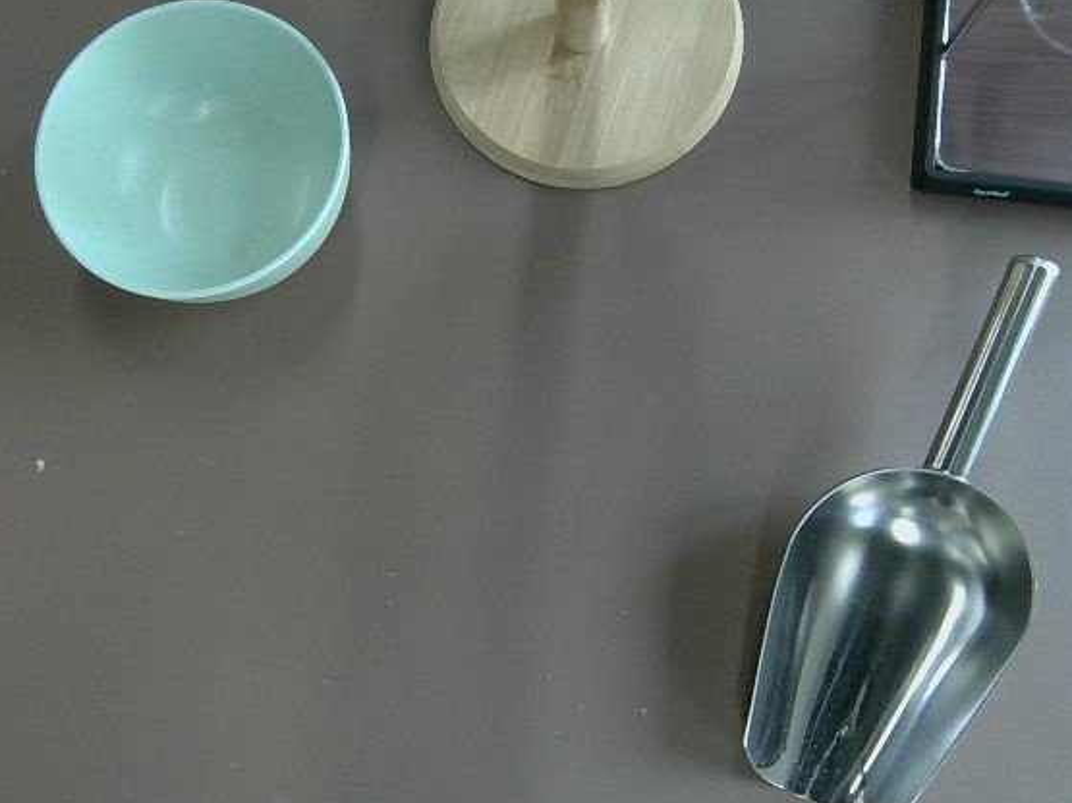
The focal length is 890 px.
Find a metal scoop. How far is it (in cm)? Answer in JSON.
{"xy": [901, 605], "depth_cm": 36.5}
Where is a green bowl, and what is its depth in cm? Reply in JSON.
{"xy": [194, 134], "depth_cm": 42.3}
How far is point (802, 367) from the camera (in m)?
0.41
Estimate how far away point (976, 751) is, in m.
0.38
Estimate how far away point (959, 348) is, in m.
0.41
